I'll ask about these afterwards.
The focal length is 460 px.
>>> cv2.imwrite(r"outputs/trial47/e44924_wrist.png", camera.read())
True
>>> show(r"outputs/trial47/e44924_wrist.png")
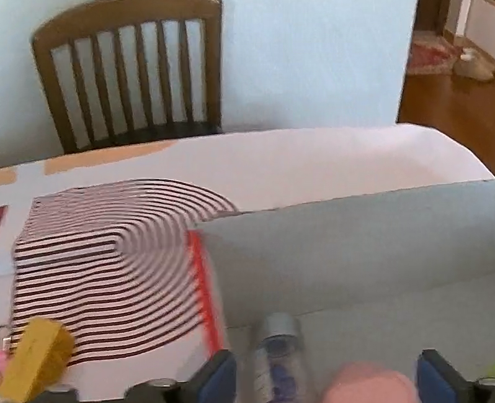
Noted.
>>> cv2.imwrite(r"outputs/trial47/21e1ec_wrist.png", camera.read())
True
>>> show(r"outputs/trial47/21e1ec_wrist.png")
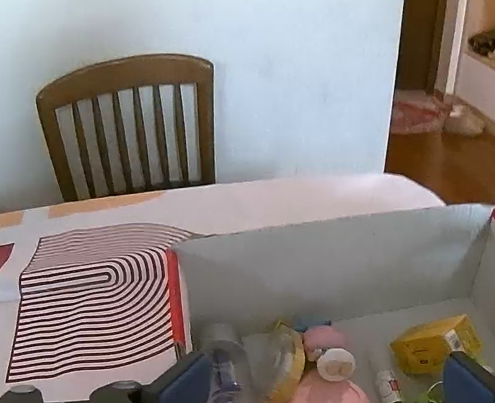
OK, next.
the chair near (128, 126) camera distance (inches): 47.5
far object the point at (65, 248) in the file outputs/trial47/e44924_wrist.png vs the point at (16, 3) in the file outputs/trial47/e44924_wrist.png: point at (16, 3) in the file outputs/trial47/e44924_wrist.png
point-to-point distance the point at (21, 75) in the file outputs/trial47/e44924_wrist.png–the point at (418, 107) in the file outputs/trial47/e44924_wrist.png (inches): 69.7
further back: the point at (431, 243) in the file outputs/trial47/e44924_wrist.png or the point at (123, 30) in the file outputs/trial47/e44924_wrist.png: point at (123, 30) in the file outputs/trial47/e44924_wrist.png
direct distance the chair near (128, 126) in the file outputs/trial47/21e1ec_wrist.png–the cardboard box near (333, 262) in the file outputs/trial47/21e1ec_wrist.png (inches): 37.6
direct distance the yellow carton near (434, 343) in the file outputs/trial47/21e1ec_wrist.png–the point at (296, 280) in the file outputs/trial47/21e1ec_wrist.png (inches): 4.8
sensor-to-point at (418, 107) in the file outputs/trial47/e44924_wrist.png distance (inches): 83.9
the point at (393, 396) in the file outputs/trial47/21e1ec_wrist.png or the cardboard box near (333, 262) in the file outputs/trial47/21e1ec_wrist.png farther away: cardboard box near (333, 262) in the file outputs/trial47/21e1ec_wrist.png
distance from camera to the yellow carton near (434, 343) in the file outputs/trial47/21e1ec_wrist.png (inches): 11.9
